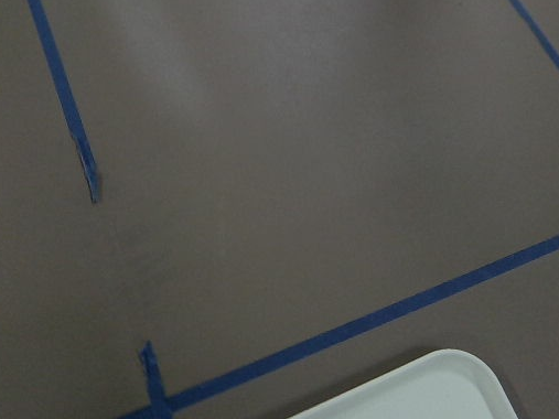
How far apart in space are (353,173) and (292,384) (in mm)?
131

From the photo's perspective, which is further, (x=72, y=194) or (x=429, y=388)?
(x=72, y=194)

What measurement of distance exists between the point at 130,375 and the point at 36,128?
0.520 feet

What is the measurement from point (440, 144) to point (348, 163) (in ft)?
0.21

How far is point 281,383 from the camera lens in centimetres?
27.6

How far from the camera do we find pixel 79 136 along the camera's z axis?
316 mm

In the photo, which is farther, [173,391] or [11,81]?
[11,81]

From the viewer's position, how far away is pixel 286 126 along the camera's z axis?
0.33m

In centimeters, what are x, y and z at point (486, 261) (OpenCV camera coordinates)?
(12.6, 3.2, 30.8)

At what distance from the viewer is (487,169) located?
33.0cm

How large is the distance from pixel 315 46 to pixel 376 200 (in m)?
0.12

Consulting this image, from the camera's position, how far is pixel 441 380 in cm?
28.1

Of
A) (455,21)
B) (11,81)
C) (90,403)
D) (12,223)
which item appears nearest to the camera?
(90,403)

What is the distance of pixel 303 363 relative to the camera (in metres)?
0.28

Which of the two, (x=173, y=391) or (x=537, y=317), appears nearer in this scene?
(x=173, y=391)

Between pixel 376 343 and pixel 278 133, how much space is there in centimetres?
14.1

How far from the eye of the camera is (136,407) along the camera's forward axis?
0.27m

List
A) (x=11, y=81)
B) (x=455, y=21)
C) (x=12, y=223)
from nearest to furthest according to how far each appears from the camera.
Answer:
(x=12, y=223) → (x=11, y=81) → (x=455, y=21)

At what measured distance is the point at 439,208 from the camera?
0.32 meters

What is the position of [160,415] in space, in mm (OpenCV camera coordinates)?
(-61, 105, 266)

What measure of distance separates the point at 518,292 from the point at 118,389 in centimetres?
23.3

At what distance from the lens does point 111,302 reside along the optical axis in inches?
11.17

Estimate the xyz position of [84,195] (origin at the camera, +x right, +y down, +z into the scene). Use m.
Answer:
(-0.113, -0.008, 0.304)
